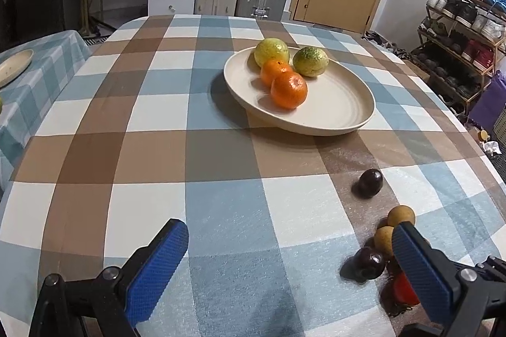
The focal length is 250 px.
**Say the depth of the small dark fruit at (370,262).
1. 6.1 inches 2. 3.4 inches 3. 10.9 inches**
1. 6.1 inches

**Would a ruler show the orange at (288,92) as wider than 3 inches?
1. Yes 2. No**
2. No

